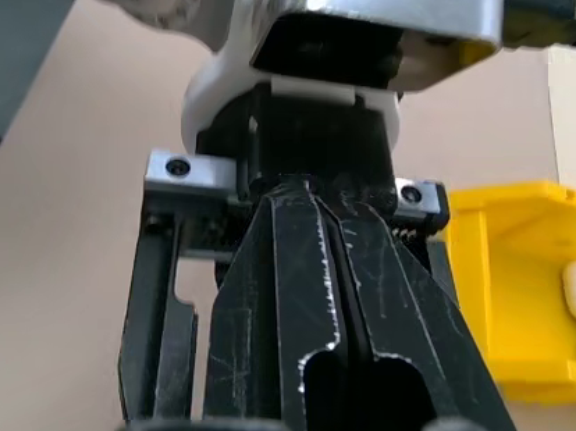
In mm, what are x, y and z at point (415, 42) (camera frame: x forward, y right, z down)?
(89, 21, -29)

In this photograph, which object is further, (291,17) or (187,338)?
(187,338)

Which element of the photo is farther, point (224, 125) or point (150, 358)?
point (224, 125)

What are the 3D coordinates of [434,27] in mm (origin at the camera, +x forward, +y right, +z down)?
(85, 23, -30)

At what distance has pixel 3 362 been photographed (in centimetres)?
26.2

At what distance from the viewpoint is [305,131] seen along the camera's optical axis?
0.129m

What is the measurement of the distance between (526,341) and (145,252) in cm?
32.2

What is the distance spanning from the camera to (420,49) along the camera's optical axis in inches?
3.63

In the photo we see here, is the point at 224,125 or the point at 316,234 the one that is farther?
the point at 224,125

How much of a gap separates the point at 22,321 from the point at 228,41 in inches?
7.98

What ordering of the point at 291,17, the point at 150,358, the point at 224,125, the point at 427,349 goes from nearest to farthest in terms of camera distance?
the point at 427,349
the point at 291,17
the point at 150,358
the point at 224,125

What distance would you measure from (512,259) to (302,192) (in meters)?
0.350

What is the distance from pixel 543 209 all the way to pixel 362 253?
0.310 metres

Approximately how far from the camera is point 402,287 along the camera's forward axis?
68mm

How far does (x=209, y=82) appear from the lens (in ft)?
0.474

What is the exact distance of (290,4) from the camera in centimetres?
8.3

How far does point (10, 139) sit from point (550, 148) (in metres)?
0.409

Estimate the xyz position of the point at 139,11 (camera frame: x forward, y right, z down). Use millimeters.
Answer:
(208, -58, -80)

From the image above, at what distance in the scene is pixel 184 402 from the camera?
111 millimetres

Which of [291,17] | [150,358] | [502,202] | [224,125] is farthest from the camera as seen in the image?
[502,202]

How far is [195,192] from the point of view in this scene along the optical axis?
12.7cm

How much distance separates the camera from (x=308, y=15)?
84mm

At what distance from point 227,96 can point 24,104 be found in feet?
0.732
